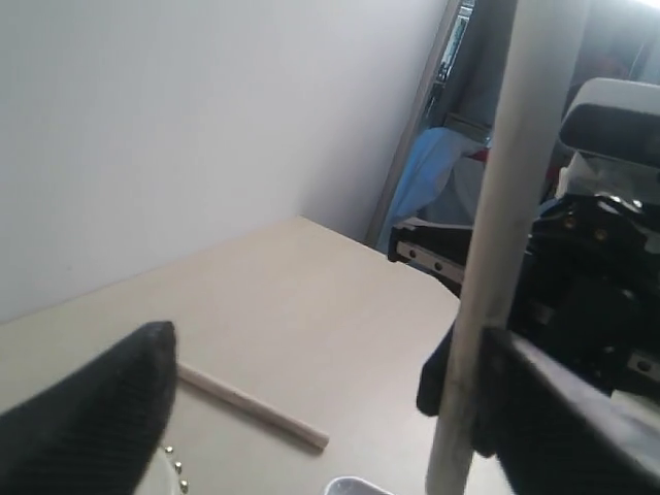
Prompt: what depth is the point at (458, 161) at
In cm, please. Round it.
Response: ~217cm

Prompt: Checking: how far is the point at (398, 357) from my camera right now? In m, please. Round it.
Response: ~0.68m

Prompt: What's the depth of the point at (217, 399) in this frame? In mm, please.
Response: ~513mm

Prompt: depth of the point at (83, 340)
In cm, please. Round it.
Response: ~54cm

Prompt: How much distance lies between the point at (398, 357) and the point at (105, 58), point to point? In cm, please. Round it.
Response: ~50cm

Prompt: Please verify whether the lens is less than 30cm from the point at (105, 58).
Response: no

